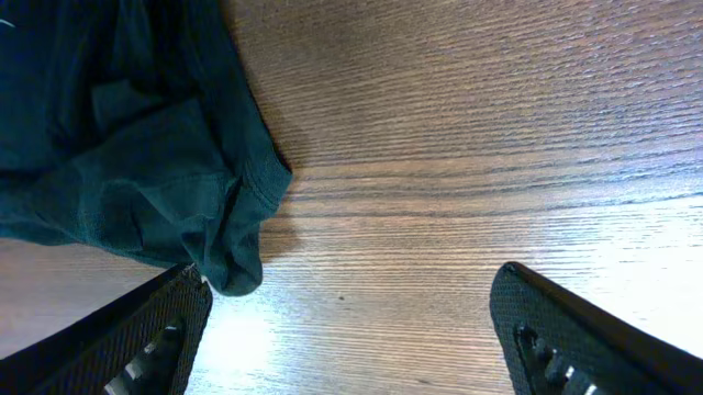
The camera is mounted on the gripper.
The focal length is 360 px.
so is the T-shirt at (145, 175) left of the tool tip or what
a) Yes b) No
a) Yes

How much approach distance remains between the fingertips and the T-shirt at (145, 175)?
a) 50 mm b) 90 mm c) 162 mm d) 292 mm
b) 90 mm

